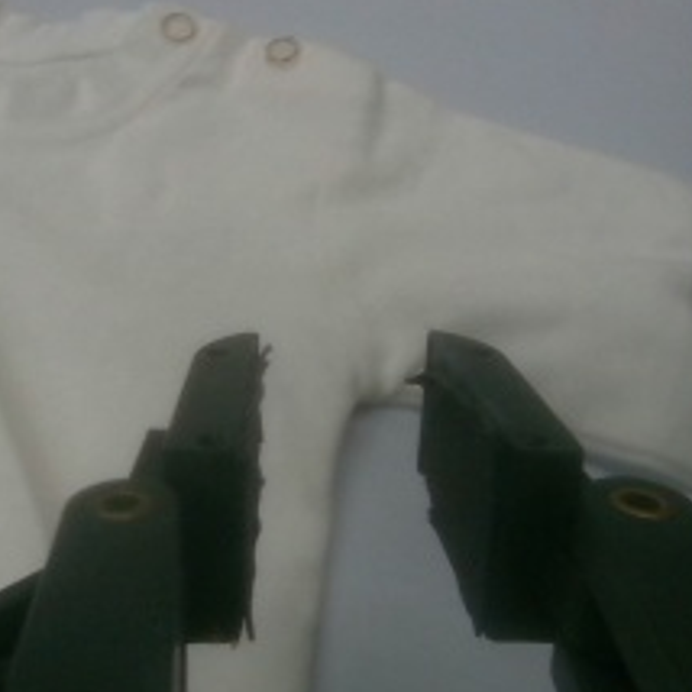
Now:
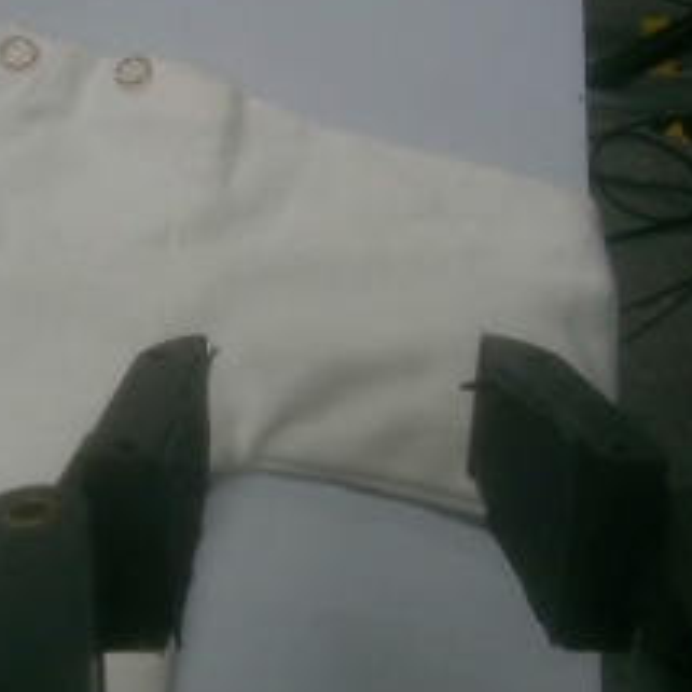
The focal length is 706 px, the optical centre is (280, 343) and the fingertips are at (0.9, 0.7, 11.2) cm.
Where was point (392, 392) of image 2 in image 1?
[526, 343]
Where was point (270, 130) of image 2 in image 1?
[408, 111]
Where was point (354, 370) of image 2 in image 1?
[489, 322]
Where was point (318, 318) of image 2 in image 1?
[455, 276]
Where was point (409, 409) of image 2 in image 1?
[542, 358]
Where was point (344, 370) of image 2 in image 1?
[480, 321]
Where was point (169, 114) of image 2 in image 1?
[315, 90]
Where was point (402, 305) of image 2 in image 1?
[532, 272]
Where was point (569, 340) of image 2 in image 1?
out of view
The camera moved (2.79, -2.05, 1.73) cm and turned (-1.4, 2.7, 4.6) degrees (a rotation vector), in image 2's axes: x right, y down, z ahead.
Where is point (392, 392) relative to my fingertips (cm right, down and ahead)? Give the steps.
In image 1: (526, 343)
Lens distortion: small
With the camera's turn undone = (526, 343) rotated by (1.4, -2.7, -4.6) degrees = (488, 308)
Disparity in x = 488 − 392 = 96 px
Pixels from centre = 488 − 280 = 208 px
Depth = (focal length × move right − pixels from centre × move ahead) / disparity = (706 × 2.79 − 208 × 1.73) / 96 = (1969.74 − 359.84) / 96 = 1609.9 / 96 = 16.8 cm
Right of the camera = (x − centre x) × depth / focal length = (392 − 280) × 16.8 / 706 = 2.7 cm
Down from the camera = (y − centre y) × depth / focal length = (392 − 343) × 16.8 / 706 = 1.2 cm
Offset = (right, down, depth) − fingertips = (2.7, 1.2, 16.8) − (0.9, 0.7, 11.2) = (1.8, 0.5, 5.6) cm
Would the fingertips close on that exact spot? no
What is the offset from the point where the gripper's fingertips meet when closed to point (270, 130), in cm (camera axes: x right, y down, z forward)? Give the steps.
In image 1: (408, 111)
Lens distortion: small
With the camera's turn undone = (408, 111) rotated by (1.4, -2.7, -4.6) degrees = (355, 85)
Disparity in x = 355 − 270 = 85 px
Pixels from centre = 355 − 280 = 75 px
Depth = (focal length × move right − pixels from centre × move ahead) / disparity = (706 × 2.79 − 75 × 1.73) / 85 = (1969.74 − 129.75) / 85 = 1839.99 / 85 = 21.6 cm
Right of the camera = (x − centre x) × depth / focal length = (270 − 280) × 21.6 / 706 = -0.3 cm
Down from the camera = (y − centre y) × depth / focal length = (130 − 343) × 21.6 / 706 = -6.5 cm
Offset = (right, down, depth) − fingertips = (-0.3, -6.5, 21.6) − (0.9, 0.7, 11.2) = (-1.2, -7.2, 10.4) cm
Would the fingertips close on that exact spot? no
